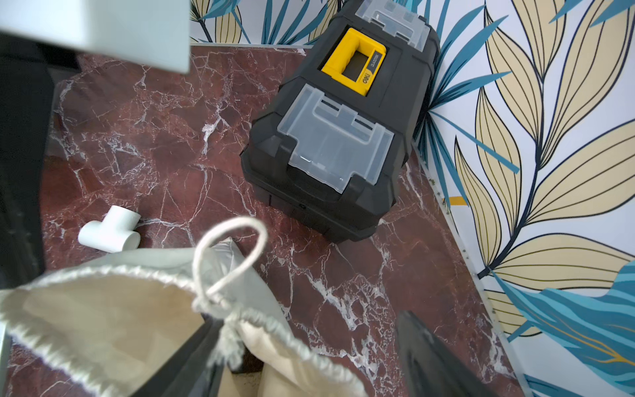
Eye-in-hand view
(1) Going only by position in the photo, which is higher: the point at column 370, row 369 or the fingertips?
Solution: the fingertips
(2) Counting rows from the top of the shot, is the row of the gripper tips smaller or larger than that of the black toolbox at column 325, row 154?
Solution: larger
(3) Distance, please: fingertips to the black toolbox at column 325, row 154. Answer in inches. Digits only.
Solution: 7.3
